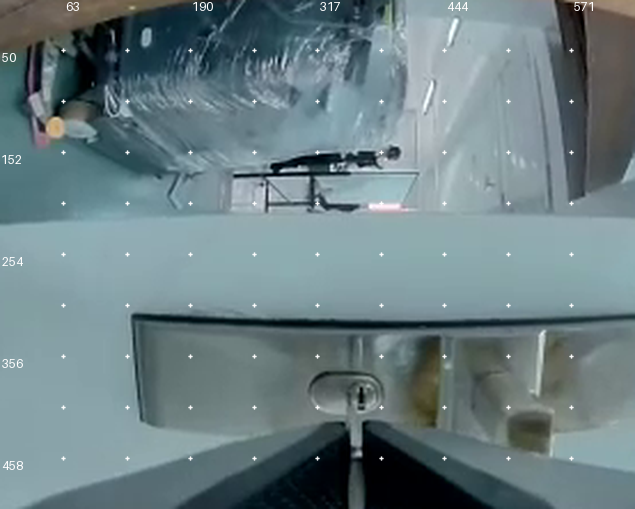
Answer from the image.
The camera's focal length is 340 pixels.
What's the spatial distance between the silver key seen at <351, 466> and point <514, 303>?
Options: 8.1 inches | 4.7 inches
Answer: 4.7 inches
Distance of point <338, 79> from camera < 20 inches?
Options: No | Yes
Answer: No
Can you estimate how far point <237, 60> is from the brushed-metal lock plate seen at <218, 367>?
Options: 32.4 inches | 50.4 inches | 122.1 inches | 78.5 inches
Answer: 32.4 inches
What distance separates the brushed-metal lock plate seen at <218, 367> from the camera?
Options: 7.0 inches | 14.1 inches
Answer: 7.0 inches
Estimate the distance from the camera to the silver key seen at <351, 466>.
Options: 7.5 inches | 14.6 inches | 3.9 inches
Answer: 3.9 inches
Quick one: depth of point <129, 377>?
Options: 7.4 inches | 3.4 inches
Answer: 7.4 inches
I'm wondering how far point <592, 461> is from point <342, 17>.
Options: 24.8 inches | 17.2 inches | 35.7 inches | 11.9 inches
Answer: 35.7 inches
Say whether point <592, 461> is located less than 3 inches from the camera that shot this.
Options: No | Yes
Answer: No
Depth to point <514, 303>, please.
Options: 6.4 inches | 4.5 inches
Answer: 6.4 inches
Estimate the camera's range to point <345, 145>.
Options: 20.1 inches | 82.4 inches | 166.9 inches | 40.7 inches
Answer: 40.7 inches
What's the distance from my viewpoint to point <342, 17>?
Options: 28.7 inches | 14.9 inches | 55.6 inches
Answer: 28.7 inches
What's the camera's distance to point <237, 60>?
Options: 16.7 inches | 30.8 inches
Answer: 30.8 inches
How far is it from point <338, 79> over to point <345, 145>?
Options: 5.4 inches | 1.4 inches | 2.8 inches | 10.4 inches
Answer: 10.4 inches
